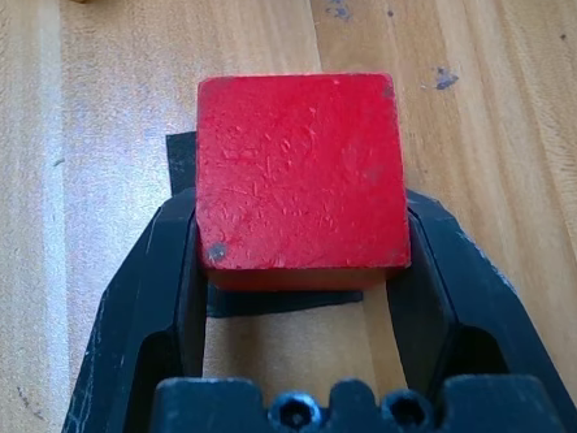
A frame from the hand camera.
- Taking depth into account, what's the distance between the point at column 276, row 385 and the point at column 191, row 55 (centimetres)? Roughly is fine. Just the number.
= 10
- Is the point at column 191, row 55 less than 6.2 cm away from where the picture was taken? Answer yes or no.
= no
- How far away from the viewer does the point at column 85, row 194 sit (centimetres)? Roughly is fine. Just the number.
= 14
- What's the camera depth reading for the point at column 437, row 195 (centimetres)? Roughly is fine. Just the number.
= 15
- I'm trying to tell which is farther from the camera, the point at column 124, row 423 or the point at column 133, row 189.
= point at column 133, row 189
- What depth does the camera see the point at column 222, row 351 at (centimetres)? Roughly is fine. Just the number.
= 14
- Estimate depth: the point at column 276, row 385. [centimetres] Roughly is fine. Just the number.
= 13
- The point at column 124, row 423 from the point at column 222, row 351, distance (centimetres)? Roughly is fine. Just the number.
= 8
